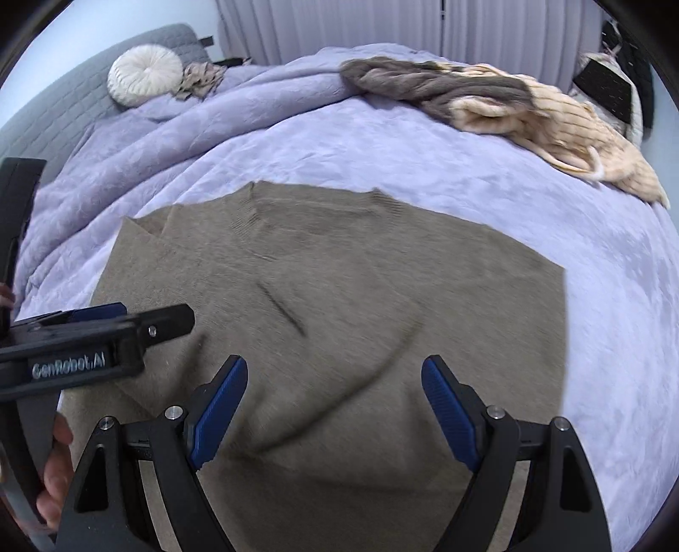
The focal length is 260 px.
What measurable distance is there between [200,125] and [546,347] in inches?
20.63

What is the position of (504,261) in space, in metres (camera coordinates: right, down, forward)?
(0.138, -0.023, 0.176)

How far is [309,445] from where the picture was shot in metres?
0.131

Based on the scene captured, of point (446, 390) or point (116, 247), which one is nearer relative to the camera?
point (446, 390)

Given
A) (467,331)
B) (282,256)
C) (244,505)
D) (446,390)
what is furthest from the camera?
(282,256)

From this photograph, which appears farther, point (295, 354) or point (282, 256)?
point (282, 256)

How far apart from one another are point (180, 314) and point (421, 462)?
162mm

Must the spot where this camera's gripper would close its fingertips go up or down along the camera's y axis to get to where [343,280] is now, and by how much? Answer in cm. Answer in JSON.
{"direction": "up", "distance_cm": 4.3}

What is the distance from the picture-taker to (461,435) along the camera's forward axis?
2.67 inches

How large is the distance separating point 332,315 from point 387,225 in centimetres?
9.3

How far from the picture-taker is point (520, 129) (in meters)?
0.284

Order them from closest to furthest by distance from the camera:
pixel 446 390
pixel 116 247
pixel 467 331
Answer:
pixel 446 390 → pixel 467 331 → pixel 116 247

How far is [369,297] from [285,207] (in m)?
0.121

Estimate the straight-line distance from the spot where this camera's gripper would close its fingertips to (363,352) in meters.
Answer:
0.036

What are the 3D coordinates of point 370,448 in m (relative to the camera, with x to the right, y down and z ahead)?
(0.021, 0.090, 0.127)

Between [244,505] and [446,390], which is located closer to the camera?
[446,390]

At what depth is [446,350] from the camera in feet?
0.502

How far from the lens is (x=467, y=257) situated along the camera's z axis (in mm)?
184

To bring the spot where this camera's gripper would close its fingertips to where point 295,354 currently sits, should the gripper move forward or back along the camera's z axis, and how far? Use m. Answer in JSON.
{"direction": "forward", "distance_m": 0.035}

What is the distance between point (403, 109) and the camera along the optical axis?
0.366 m

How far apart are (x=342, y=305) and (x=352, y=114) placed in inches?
13.96

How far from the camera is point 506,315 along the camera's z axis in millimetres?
156

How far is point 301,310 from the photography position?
0.596ft

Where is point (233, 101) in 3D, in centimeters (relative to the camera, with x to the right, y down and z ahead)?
(-17.3, -32.8, 34.3)

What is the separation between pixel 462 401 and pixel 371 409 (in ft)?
0.245

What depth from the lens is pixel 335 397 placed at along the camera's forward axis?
0.147 metres

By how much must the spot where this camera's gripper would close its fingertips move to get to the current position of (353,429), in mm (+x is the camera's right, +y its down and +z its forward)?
(11, 44, 6)
